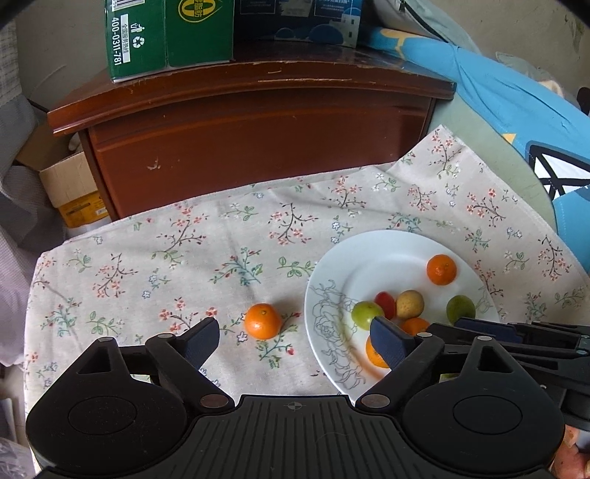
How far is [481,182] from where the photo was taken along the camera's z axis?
292mm

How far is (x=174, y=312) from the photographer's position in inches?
8.99

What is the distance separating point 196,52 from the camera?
0.581 feet

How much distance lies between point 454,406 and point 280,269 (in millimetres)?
225

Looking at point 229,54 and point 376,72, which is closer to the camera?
point 229,54

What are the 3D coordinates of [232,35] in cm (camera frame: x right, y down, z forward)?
(-5.4, -18.8, 17.6)

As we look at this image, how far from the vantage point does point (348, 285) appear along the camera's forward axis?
0.833 ft

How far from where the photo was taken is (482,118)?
0.895ft

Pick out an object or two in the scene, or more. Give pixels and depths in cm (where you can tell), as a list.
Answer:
- green carton (169,32)
- blue cushion (516,110)
- white plate (391,254): 28.1 cm
- brown wooden cabinet (259,125): 26.8 cm

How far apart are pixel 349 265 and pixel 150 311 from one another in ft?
0.641

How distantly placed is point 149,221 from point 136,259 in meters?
0.051

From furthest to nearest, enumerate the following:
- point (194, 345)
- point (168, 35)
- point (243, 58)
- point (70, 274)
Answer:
point (70, 274)
point (243, 58)
point (168, 35)
point (194, 345)

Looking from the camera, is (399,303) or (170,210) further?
(170,210)

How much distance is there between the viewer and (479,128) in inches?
11.20

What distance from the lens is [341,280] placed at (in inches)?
10.00

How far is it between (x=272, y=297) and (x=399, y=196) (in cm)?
22.7

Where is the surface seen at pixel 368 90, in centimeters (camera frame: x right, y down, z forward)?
(8.6, -19.3, 27.5)

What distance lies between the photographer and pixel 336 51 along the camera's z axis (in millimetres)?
303
